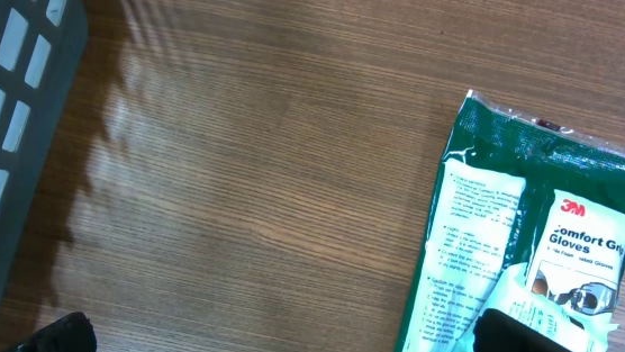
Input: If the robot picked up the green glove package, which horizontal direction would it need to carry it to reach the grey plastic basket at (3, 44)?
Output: left
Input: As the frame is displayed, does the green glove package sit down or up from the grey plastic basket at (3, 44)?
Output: down
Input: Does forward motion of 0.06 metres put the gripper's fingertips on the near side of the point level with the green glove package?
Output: yes
